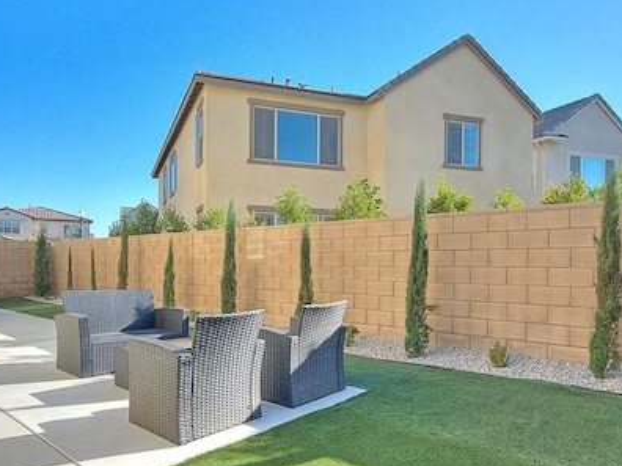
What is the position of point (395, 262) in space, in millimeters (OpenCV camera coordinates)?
(1276, 479, 7834)

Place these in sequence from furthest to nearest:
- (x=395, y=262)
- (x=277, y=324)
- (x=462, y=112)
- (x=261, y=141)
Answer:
(x=462, y=112)
(x=261, y=141)
(x=277, y=324)
(x=395, y=262)

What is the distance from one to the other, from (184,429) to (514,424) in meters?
2.73

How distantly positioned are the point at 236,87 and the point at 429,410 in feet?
36.1

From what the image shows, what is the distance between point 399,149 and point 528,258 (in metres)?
8.98

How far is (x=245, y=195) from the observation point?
13758mm

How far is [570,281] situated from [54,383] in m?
6.19

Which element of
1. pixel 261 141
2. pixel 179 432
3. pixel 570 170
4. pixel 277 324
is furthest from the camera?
pixel 570 170

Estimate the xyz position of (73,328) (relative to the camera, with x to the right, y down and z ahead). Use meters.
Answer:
(-2.82, 1.13, 5.40)

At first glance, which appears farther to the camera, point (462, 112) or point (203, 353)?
point (462, 112)

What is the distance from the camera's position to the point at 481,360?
262 inches

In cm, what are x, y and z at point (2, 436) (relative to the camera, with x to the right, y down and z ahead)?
(-244, 161, 350)

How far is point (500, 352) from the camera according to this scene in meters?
6.30

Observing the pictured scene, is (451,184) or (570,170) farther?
(570,170)

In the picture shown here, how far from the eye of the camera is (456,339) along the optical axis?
23.4 feet

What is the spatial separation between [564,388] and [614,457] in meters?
1.94

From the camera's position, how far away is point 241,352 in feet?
13.1

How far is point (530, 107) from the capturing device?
17594 mm

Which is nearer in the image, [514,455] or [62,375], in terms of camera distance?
[514,455]

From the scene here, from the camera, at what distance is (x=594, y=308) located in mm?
6058

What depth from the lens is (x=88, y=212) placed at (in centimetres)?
4605

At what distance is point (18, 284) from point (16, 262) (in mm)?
826

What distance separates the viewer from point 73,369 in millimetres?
5435
